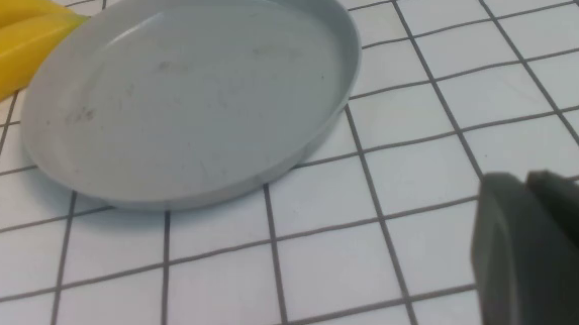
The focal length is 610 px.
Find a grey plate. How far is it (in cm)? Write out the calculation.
Pixel: (192, 85)
Edge pixels: (22, 143), (360, 43)
Apparent size = sqrt((360 - 22)^2 + (143 - 43)^2) = 352 px
Actual size: about 18.8 cm
Distance from the camera = focal length * actual size / apparent size = 610 * 18.8 / 352 = 32.6 cm
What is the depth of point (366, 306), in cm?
24.5
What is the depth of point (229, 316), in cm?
25.2
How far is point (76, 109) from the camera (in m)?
0.360
